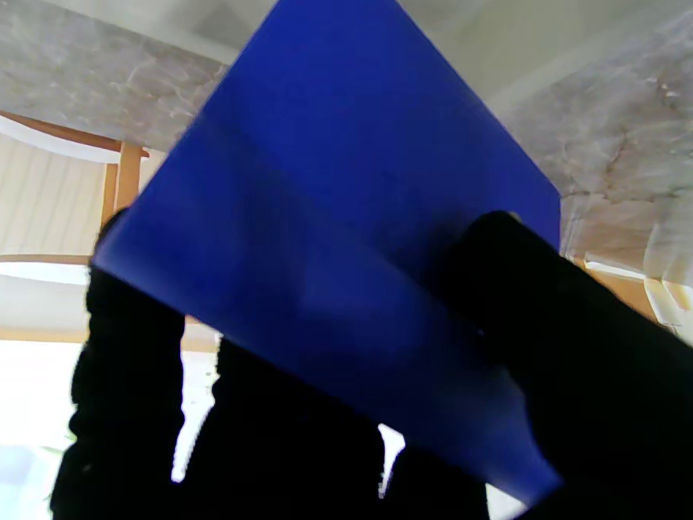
depth reading for the surface at <340, 168> ... 4 inches
the surface at <419, 9> depth estimate ... 7 inches
the surface at <339, 82> camera range ... 4 inches
